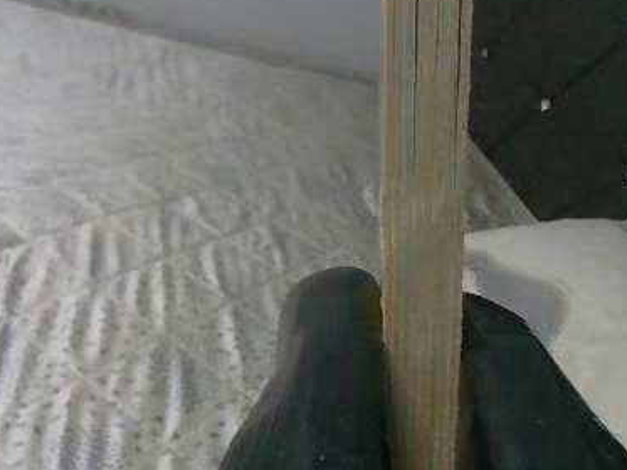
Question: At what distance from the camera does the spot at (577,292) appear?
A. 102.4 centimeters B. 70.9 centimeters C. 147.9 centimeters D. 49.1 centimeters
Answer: B

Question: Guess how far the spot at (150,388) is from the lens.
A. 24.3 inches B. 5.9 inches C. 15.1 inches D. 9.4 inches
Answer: A

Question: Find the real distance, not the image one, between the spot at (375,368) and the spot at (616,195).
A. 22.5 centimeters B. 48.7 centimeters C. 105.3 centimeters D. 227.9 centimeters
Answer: C

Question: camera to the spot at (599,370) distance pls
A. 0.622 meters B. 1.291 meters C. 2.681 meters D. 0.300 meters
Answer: A

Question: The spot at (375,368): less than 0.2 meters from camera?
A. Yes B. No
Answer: A

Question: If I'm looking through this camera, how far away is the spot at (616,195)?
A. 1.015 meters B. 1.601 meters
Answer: A

